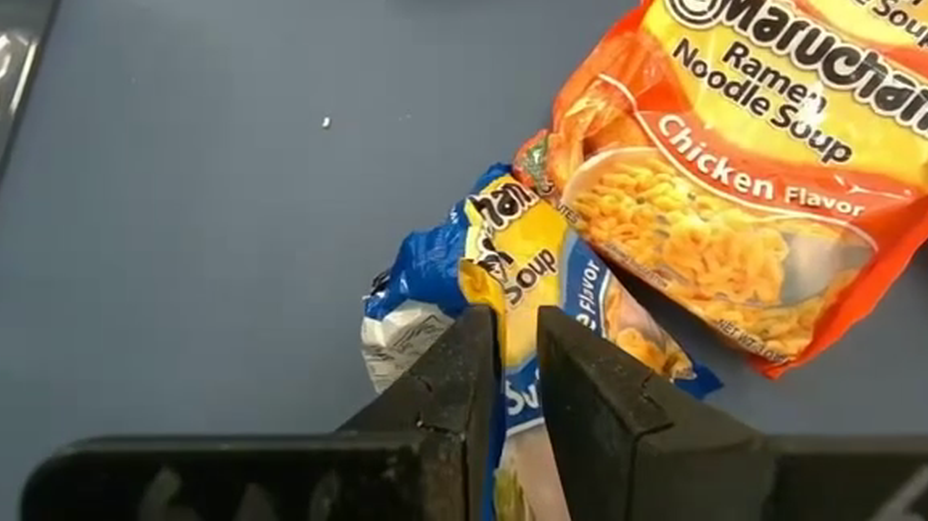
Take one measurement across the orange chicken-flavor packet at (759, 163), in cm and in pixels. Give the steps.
True size ~ 13.2 cm
Edge pixels: (593, 51), (906, 263)
Apparent size = sqrt((906 - 593)**2 + (263 - 51)**2) = 378 px
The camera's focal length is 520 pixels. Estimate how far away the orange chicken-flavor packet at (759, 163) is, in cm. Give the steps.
Distance = focal length * true size / apparent size = 520 * 13.2 / 378 = 18.2 cm
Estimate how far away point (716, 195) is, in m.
0.180
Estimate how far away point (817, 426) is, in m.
0.194
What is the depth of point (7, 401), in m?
0.192
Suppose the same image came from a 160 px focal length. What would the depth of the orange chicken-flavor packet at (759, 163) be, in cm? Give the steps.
Distance = focal length * true size / apparent size = 160 * 13.2 / 378 = 5.6 cm
